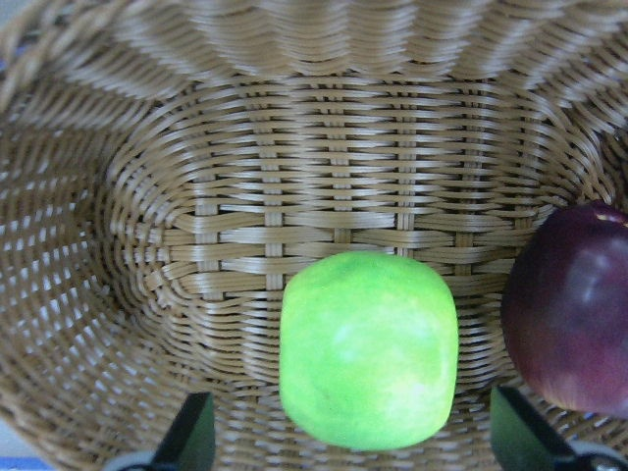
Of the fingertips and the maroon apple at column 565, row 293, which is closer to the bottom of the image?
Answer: The fingertips
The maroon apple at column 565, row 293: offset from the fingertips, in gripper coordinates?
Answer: 88 mm right, 33 mm up, 26 mm forward
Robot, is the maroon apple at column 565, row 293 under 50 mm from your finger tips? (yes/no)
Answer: No
